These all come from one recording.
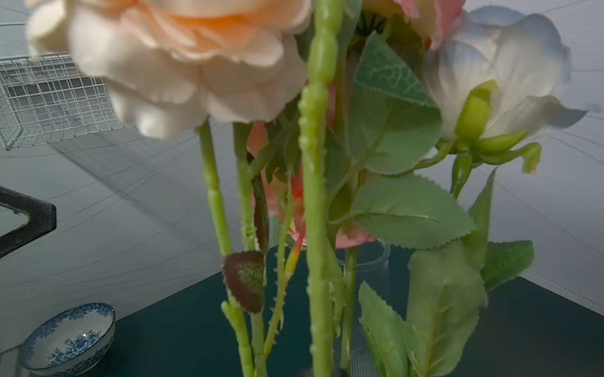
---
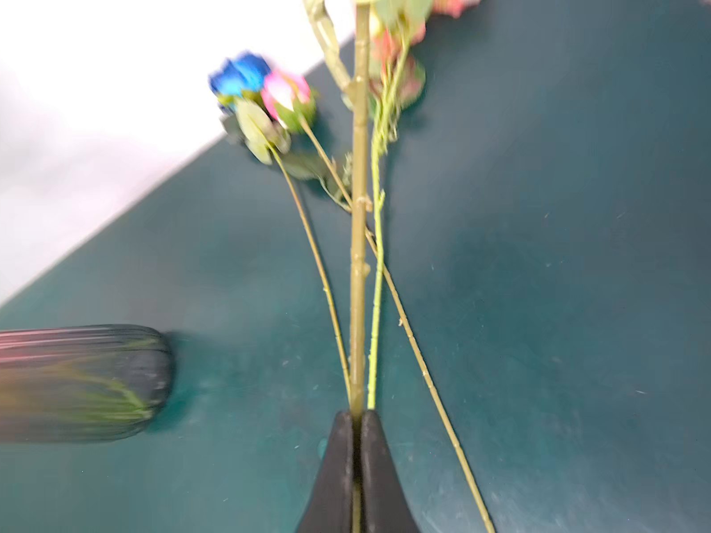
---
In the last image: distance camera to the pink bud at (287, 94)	30.7 centimetres
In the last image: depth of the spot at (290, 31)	34.9 centimetres
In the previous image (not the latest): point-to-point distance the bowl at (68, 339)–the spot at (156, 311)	12.7 centimetres
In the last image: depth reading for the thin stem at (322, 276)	26.9 centimetres
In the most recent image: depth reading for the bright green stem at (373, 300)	24.4 centimetres
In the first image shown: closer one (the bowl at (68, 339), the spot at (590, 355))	the spot at (590, 355)
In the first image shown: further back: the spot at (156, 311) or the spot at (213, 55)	the spot at (156, 311)
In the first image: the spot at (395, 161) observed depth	11.3 centimetres
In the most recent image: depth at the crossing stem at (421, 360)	21.5 centimetres
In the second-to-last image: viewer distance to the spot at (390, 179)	11.8 centimetres
